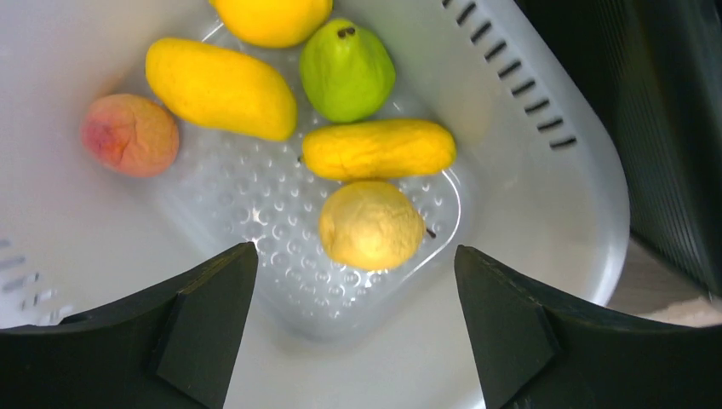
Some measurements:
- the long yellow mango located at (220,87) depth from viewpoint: 26.3 centimeters
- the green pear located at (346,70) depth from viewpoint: 23.9 centimeters
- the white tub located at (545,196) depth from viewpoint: 22.0 centimeters
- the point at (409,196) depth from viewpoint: 32.4 centimeters
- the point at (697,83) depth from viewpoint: 10.7 centimeters
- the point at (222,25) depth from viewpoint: 30.2 centimeters
